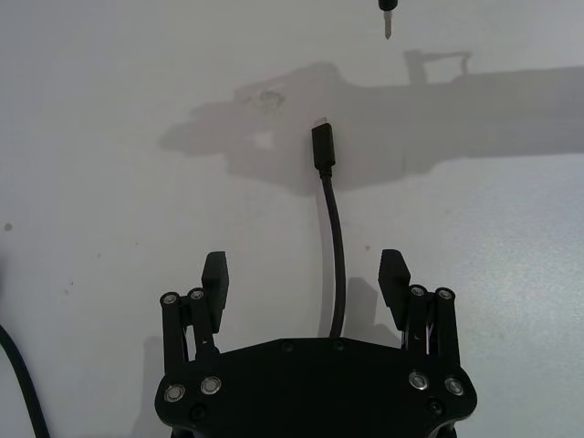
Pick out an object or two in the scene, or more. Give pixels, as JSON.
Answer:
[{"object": "cable", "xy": [335, 247]}]

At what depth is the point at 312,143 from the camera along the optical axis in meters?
0.226

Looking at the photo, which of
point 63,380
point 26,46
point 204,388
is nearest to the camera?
point 204,388

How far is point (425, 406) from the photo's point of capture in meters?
0.096

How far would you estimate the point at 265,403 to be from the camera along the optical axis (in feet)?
0.315

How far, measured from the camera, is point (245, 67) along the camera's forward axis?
26.0 cm

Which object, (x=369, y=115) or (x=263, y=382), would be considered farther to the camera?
(x=369, y=115)

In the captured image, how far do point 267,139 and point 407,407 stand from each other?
7.06 inches

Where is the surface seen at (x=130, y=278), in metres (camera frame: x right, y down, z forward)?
(-0.092, 0.033, 0.204)

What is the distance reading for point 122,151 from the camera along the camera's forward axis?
0.240 metres

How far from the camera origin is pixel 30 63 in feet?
0.933

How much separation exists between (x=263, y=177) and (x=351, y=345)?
13.4cm

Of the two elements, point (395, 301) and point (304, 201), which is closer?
point (395, 301)

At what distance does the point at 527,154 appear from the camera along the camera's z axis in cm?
21.2

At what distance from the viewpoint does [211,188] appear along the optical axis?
22.5 cm

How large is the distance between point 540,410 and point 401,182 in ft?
0.430

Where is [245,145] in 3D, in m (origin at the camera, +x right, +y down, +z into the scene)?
(-0.029, -0.049, 0.234)

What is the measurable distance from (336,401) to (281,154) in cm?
16.2
